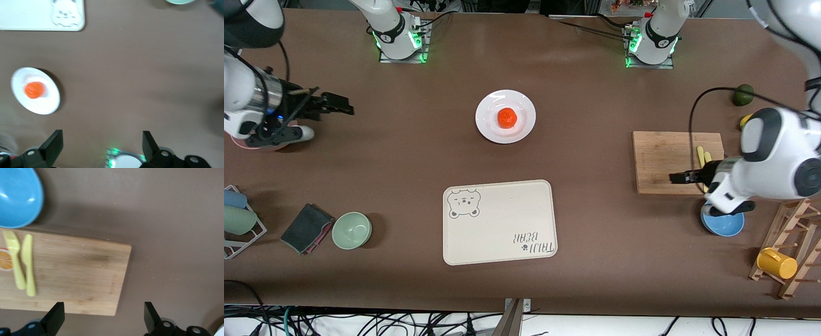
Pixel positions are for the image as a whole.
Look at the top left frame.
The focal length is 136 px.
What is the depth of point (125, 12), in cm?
43.8
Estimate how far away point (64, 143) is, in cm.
72.5
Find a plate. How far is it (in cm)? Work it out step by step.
Position in the image: (47, 105)
Opposite edges: (15, 71), (55, 110)
Apparent size = sqrt((55 - 15)^2 + (110 - 71)^2) = 56 px
Real size ≈ 23.3 cm
Distance from the camera = focal length * real size / apparent size = 136 * 23.3 / 56 = 56.6 cm
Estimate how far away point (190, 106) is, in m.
0.52
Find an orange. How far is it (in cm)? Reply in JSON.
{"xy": [33, 89], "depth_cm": 55.2}
